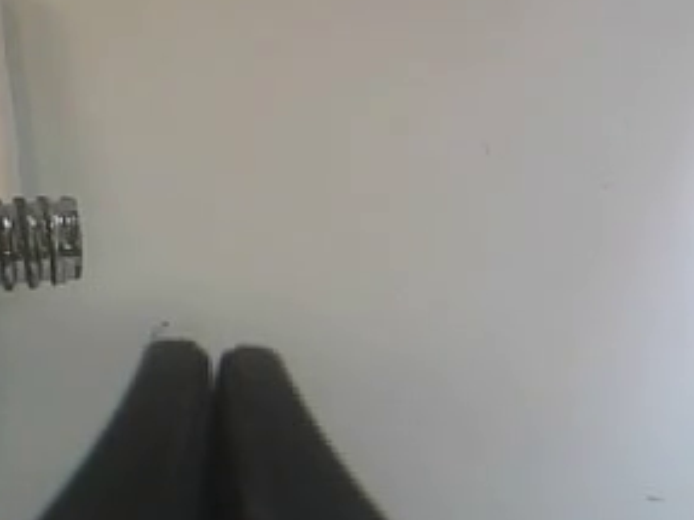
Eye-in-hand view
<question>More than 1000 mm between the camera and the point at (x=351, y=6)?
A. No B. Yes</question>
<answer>A. No</answer>
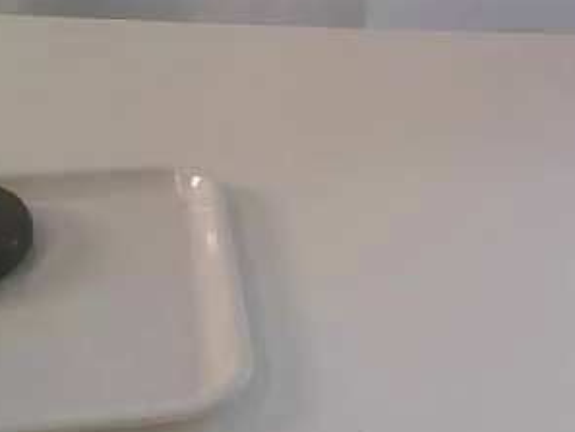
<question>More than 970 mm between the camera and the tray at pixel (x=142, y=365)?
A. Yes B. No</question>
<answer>B. No</answer>
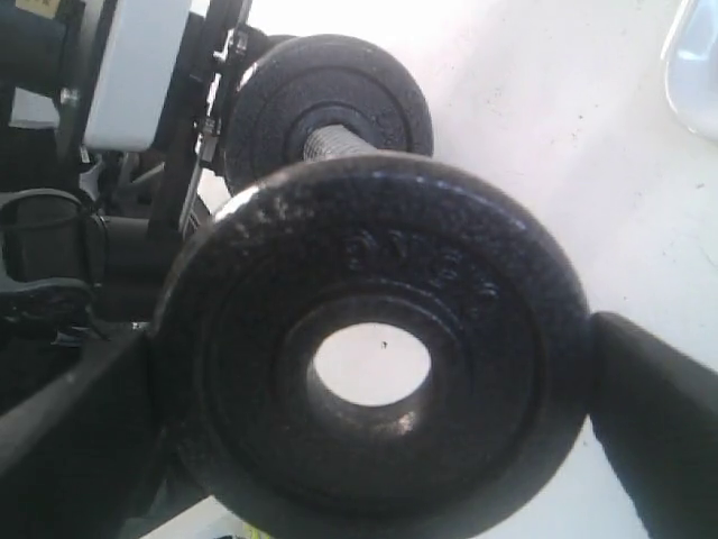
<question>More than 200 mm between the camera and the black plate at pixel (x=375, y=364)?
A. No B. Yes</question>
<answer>B. Yes</answer>
